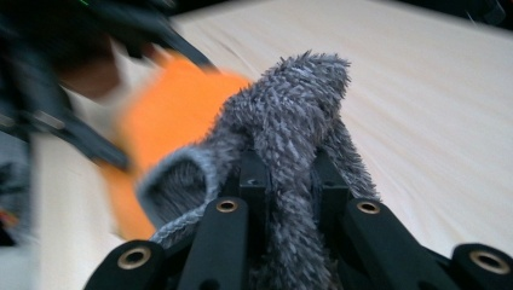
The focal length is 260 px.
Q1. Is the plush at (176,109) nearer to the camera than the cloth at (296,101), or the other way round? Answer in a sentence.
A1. Between the plush at (176,109) and the cloth at (296,101), the nearer to the camera turns out to be the cloth.

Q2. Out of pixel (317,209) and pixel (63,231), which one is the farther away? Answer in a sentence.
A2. Depth comparison of pixel (317,209) and pixel (63,231): the farther is pixel (63,231).

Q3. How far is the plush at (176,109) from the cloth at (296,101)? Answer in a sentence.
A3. The cloth at (296,101) lies at a distance from the plush at (176,109) of about 5.9cm.

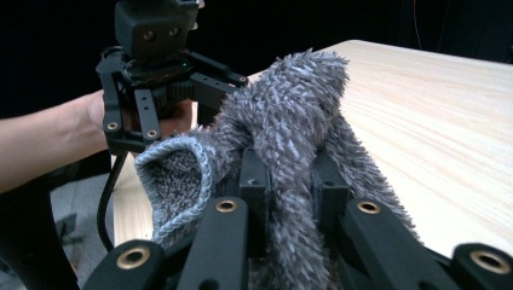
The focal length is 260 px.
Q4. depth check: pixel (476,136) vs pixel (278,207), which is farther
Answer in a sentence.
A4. Given pixel (476,136) and pixel (278,207), the farther one from the lens is pixel (476,136).

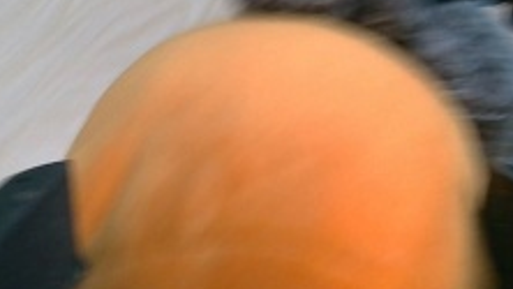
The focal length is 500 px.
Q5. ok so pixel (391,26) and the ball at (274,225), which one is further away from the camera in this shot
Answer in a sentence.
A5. In this photo, of pixel (391,26) and the ball at (274,225), the more distant one is pixel (391,26).

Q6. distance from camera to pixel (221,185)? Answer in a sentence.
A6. The distance between the lens and pixel (221,185) is 9.7cm.

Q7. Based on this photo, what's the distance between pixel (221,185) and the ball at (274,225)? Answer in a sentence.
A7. distance from pixel (221,185) to the ball at (274,225) is roughly 1.8cm

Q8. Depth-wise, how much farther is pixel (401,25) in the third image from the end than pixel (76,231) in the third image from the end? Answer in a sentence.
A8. From the viewpoint, pixel (401,25) in the third image from the end is farther than pixel (76,231) in the third image from the end by approximately 22.2cm.

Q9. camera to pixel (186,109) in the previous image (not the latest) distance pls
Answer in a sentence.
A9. The picture puts pixel (186,109) in the previous image (not the latest) at a depth of 22.4cm.

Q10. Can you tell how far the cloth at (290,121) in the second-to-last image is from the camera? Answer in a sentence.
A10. The distance between the lens and the cloth at (290,121) in the second-to-last image is 8.4cm.

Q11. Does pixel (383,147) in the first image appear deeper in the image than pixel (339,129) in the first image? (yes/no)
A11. Yes

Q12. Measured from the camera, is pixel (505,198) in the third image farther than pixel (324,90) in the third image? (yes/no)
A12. No

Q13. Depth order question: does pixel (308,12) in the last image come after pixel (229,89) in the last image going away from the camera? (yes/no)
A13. Yes

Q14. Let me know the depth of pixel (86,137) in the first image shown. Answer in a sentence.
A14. The distance between the camera and pixel (86,137) in the first image shown comes out to 13.8cm.

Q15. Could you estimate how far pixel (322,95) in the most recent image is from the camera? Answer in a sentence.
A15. Relative to the camera, pixel (322,95) in the most recent image sits at a depth of 10.9cm.

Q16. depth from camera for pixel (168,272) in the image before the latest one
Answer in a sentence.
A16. Pixel (168,272) in the image before the latest one is at a depth of 6.3cm.

